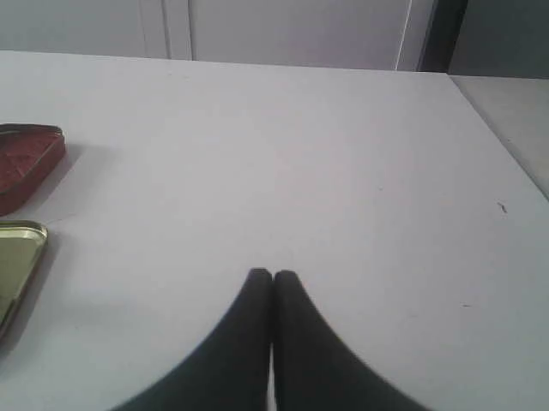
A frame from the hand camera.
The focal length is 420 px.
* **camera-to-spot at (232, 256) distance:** 13.4 in
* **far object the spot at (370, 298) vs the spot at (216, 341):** the spot at (370, 298)
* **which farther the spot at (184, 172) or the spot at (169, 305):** the spot at (184, 172)
